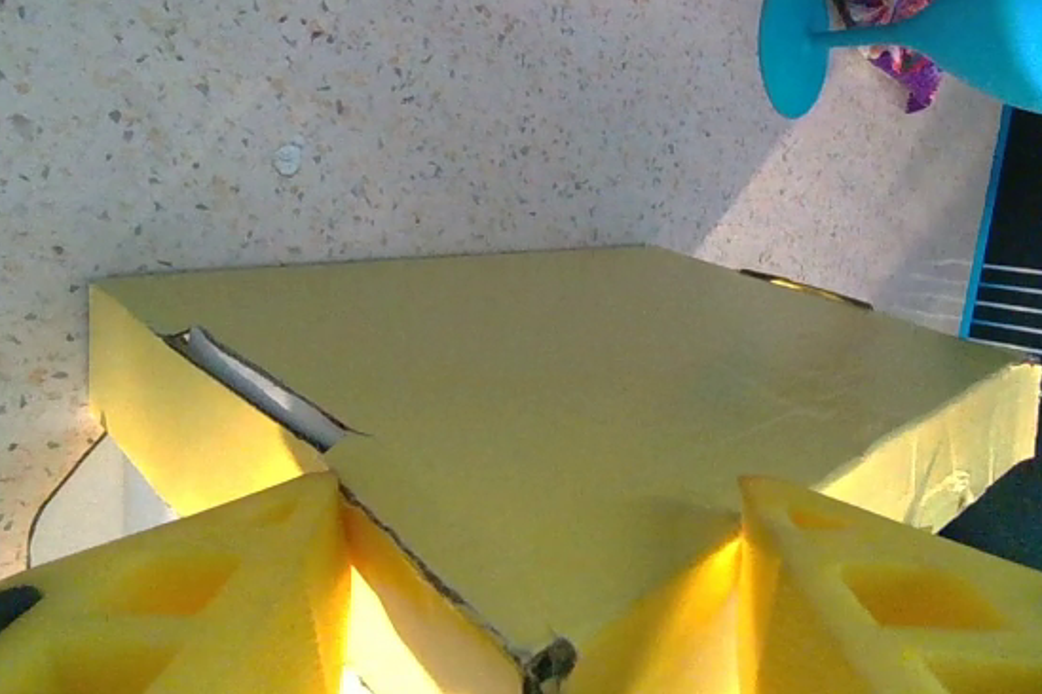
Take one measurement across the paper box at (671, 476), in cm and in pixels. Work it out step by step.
Actual size ≈ 18.9 cm
Endpoints: (145, 476), (997, 476)
Size in the image = 997 − 145 = 852 px
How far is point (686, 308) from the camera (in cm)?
19.6
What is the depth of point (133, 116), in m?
0.157
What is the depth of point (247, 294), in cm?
15.9
